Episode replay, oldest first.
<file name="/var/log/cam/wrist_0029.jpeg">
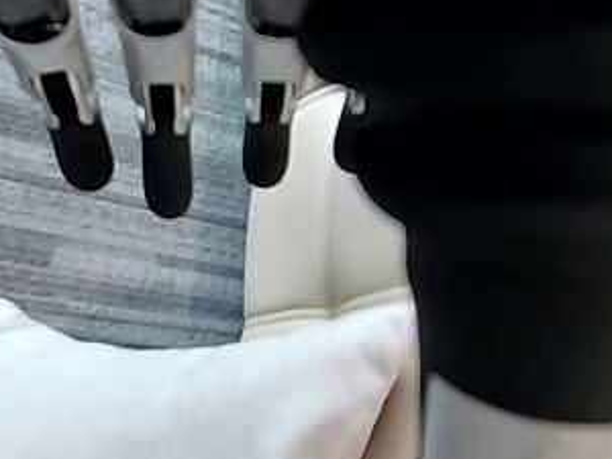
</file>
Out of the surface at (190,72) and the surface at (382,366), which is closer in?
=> The surface at (190,72), it seems.
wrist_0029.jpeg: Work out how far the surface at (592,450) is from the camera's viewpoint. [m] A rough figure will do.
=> It's about 0.07 meters away.
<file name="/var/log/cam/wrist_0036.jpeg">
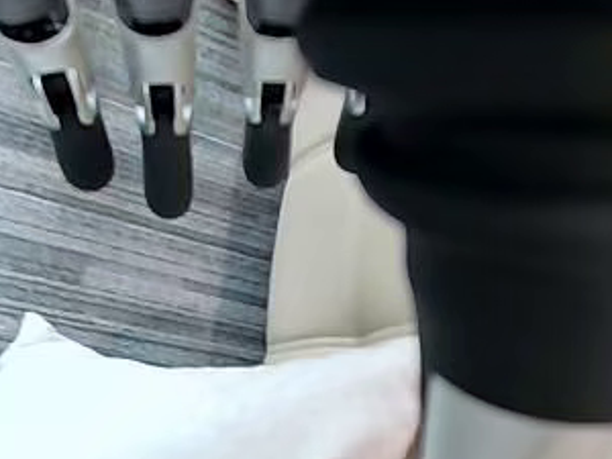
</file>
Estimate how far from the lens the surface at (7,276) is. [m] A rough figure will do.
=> It's 0.55 meters away.
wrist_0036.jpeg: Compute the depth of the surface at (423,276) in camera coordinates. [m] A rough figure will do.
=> The surface at (423,276) sits about 0.07 meters away.
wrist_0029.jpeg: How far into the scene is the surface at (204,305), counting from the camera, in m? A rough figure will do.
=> I'd say 0.65 meters.
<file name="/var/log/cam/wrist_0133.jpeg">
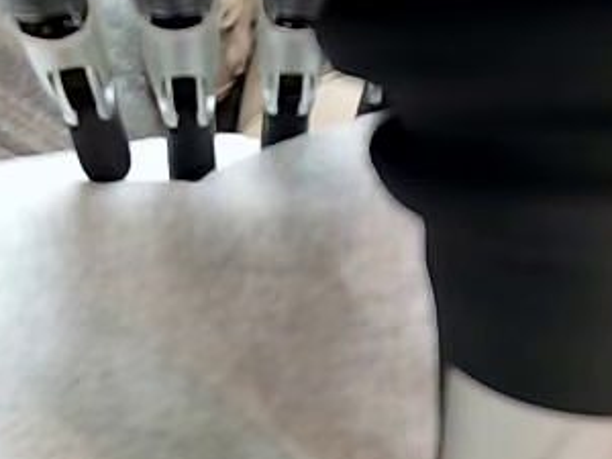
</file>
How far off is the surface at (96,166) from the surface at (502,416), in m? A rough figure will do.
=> Best guess: 0.11 meters.
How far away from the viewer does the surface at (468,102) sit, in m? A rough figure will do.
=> Somewhere near 0.06 meters.
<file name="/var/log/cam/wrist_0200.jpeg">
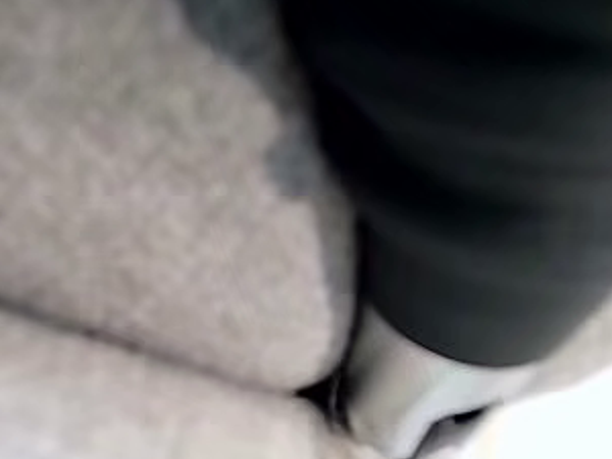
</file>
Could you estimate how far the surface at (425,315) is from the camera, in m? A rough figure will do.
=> Close to 0.08 meters.
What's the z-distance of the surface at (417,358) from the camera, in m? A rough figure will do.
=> The depth is 0.08 meters.
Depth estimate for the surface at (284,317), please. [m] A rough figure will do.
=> The surface at (284,317) sits about 0.07 meters away.
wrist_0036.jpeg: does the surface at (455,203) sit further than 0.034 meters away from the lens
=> Yep.
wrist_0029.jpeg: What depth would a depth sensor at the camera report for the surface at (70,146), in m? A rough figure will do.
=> The surface at (70,146) sits about 0.16 meters away.
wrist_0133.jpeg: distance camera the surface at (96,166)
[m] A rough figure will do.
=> 0.14 meters, roughly.
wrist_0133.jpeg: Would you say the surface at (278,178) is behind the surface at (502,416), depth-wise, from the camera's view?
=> Yep.
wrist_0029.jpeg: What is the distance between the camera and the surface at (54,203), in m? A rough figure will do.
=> About 0.59 meters from the camera.
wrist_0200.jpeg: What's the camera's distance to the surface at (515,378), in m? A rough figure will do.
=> Its depth is about 0.08 meters.
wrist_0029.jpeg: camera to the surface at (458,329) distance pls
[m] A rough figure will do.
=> Roughly 0.07 meters from the viewpoint.
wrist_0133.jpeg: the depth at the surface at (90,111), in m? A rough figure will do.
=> Maybe 0.13 meters.
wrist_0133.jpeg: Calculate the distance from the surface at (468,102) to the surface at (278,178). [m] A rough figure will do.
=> Approximately 0.09 meters.
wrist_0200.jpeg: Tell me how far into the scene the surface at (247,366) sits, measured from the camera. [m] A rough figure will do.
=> Roughly 0.07 meters from the viewpoint.
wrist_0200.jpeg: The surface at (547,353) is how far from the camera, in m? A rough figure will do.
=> 0.08 meters from the camera.
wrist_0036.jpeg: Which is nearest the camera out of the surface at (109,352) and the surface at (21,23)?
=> Going with the surface at (21,23).
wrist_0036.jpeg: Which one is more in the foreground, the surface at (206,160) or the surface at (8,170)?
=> That's the surface at (8,170).
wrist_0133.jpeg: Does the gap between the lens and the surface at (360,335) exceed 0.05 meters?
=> Yep.
